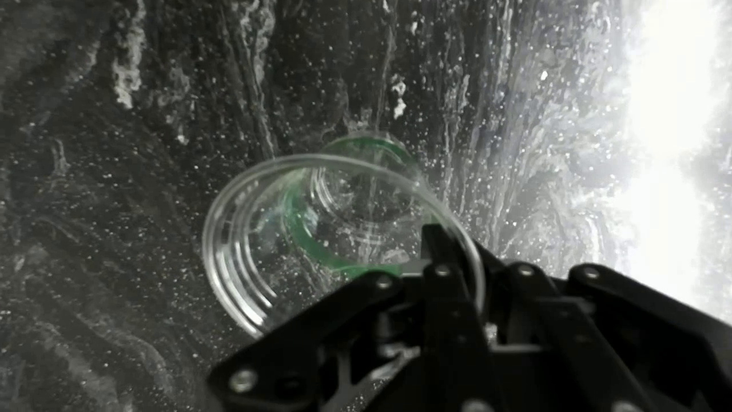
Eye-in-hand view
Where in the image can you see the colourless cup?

[337, 229]

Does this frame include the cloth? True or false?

false

